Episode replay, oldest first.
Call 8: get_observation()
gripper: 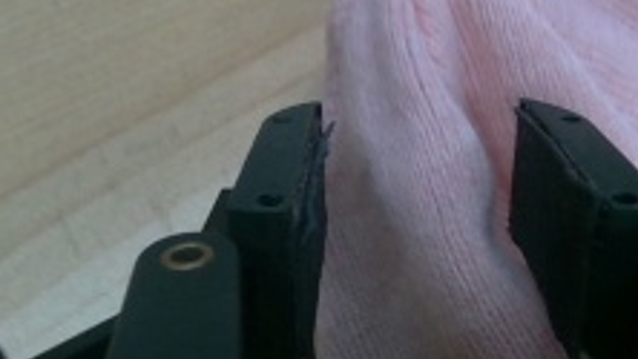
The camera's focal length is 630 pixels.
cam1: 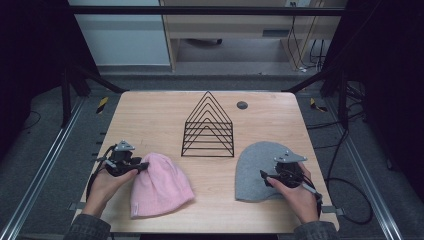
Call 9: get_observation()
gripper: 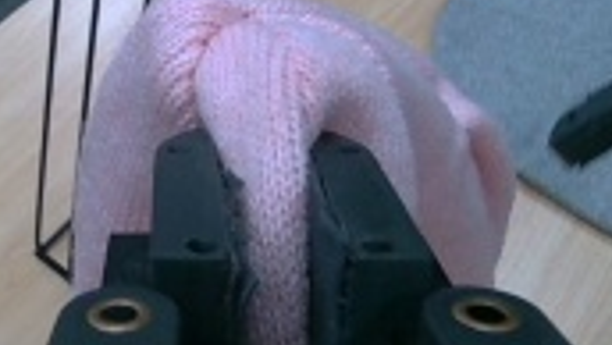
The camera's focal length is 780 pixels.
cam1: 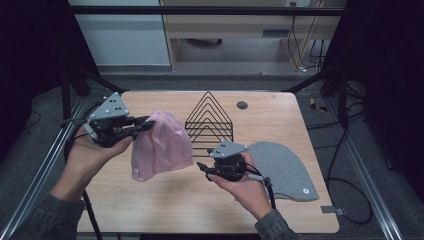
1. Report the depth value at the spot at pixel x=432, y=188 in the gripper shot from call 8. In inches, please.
4.0
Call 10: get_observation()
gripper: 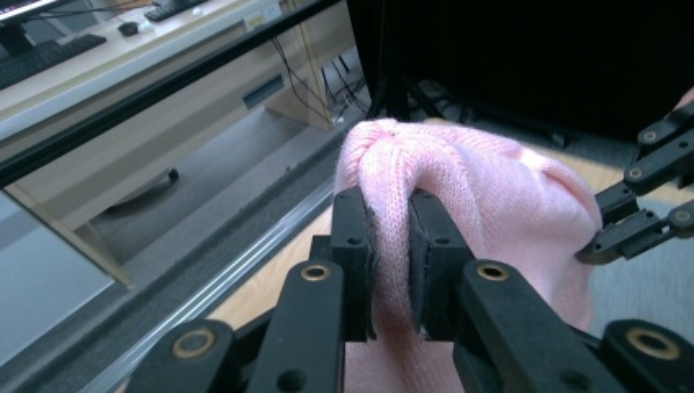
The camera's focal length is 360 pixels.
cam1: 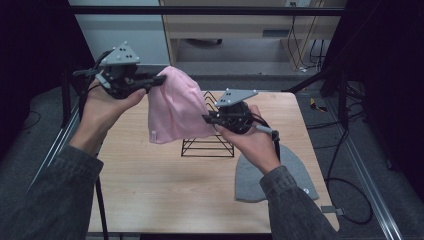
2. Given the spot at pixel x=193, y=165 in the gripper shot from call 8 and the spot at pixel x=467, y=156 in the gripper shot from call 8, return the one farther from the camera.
spot at pixel x=193, y=165 in the gripper shot from call 8
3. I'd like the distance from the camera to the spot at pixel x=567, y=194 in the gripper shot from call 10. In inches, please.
6.9
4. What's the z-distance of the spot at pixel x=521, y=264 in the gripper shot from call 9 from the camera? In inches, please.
16.7
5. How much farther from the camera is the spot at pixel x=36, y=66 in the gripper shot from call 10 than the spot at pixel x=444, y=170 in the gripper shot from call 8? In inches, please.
40.7
